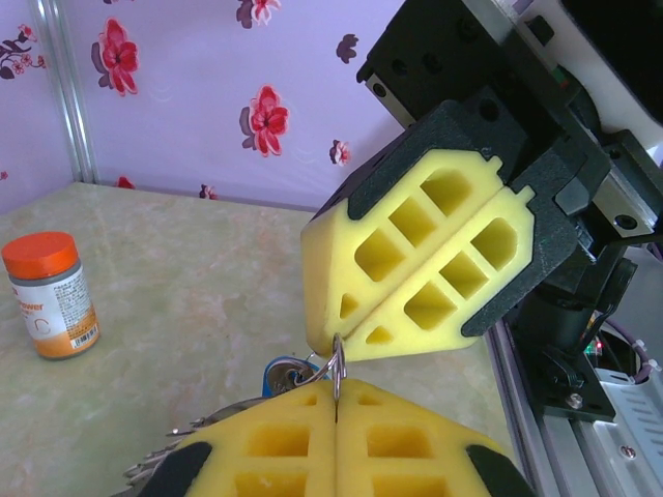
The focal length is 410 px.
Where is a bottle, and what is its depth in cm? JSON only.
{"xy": [42, 263], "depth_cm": 32.8}
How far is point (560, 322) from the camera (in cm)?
38.5
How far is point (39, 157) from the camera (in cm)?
69.7
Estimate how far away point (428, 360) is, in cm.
40.7
